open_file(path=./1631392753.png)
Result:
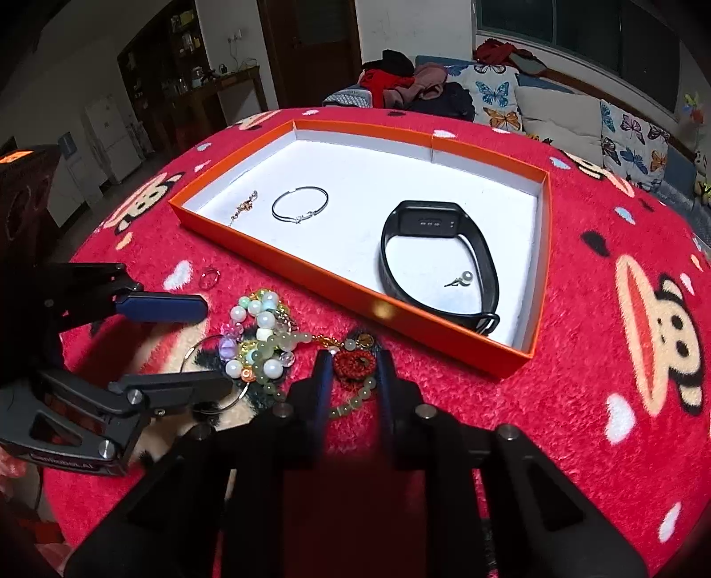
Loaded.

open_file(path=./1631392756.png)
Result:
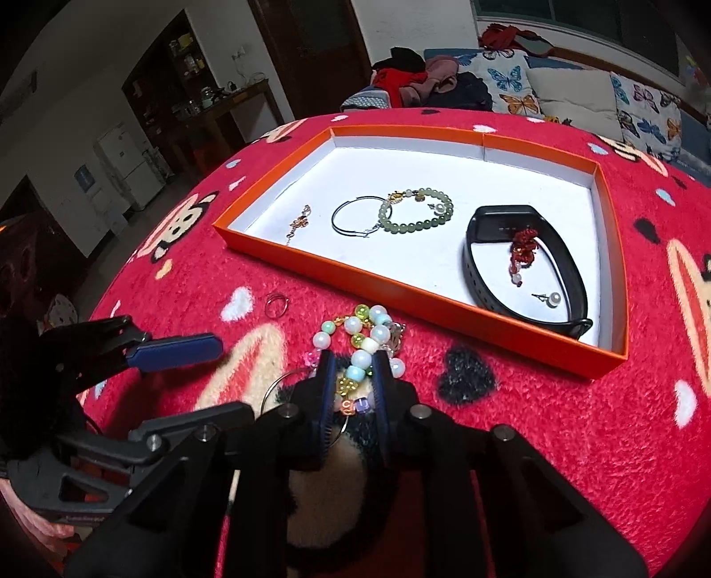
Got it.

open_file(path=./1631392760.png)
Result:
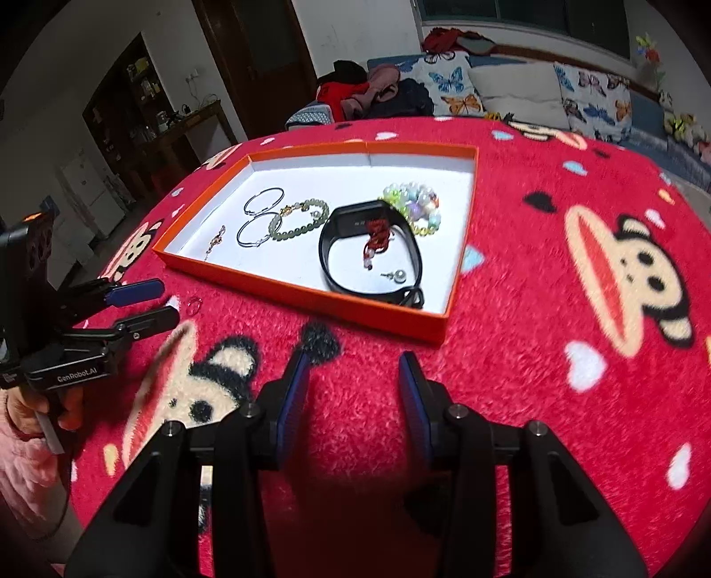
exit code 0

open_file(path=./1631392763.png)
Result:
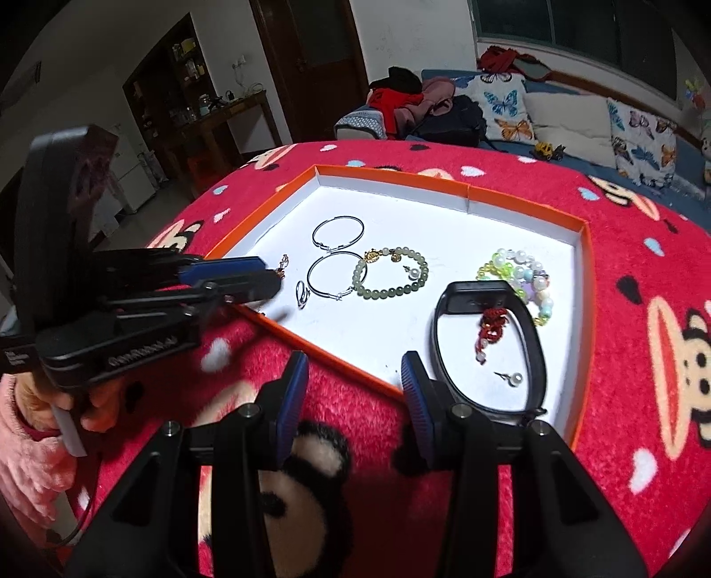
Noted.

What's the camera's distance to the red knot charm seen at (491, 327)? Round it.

6 inches

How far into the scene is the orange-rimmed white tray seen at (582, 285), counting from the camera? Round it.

6 inches

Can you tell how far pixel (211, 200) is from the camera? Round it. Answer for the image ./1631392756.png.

13 inches

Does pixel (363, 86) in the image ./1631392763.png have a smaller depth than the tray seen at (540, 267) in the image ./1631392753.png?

No

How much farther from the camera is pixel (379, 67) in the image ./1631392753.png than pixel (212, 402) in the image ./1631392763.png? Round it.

36 inches

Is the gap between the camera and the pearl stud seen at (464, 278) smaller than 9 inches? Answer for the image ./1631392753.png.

Yes

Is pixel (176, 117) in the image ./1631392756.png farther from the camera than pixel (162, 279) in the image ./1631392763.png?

Yes

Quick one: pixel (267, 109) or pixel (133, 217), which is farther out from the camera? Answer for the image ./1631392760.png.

Pixel (133, 217)

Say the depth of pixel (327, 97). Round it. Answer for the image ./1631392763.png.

74 inches

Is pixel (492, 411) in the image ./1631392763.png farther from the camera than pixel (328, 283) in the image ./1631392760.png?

No

